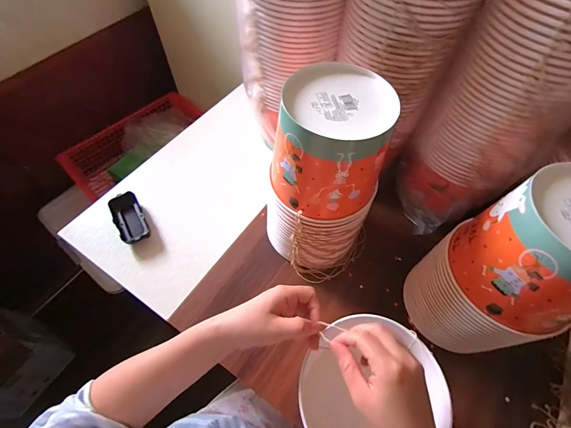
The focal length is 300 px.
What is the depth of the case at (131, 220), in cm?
56.6
